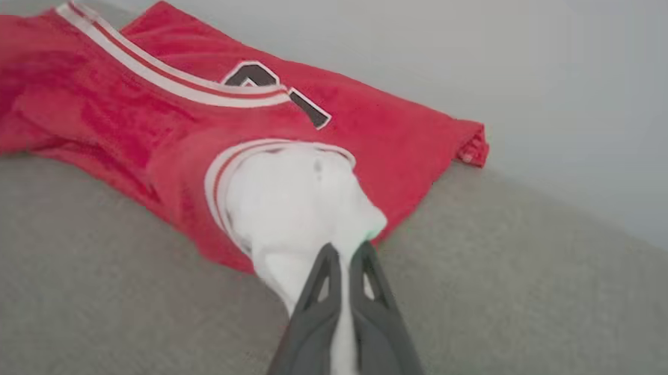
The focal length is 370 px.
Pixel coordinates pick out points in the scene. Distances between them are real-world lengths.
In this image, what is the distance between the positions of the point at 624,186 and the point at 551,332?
0.270 meters

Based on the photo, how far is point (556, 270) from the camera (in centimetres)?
26.5

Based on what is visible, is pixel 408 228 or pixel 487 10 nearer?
pixel 408 228

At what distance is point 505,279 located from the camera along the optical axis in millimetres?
253

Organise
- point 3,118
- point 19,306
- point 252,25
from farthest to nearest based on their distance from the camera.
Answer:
point 252,25
point 3,118
point 19,306

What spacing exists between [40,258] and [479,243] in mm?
293

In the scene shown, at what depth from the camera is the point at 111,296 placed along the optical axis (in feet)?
0.711

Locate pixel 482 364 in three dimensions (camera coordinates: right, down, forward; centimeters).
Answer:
(8.5, 10.2, 21.2)

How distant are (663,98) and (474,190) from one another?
0.204m

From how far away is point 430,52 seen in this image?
1.315 ft

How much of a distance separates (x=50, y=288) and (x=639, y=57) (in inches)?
18.98

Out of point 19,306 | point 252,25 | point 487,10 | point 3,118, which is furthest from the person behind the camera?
point 252,25

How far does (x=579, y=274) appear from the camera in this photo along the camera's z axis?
0.266 metres

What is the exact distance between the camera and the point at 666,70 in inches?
12.45

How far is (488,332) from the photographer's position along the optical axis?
22.5 cm

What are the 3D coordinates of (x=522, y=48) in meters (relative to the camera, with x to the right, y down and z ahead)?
(0.183, -0.136, 0.358)

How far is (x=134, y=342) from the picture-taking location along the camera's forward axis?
0.202 m

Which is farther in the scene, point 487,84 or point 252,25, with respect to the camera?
point 252,25

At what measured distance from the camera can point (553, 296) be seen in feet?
0.818

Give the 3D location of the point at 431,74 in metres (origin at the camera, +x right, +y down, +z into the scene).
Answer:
(0.109, -0.127, 0.417)

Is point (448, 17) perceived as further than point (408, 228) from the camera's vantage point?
Yes

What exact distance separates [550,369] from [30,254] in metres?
0.325

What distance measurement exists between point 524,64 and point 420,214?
8.20 inches
